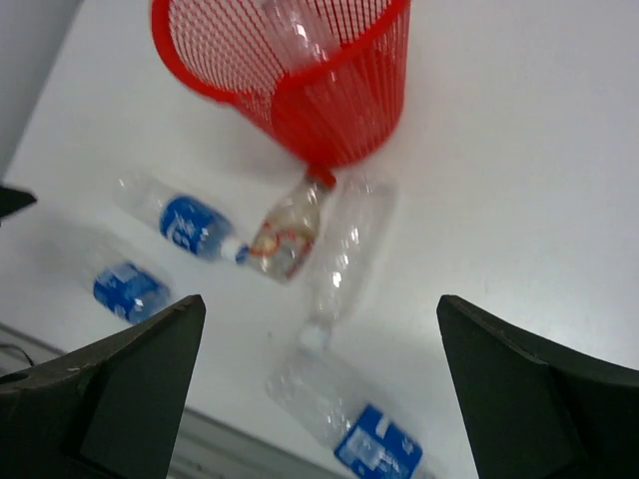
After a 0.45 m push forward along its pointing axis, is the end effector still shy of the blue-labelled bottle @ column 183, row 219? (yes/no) no
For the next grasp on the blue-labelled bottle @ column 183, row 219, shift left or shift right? left
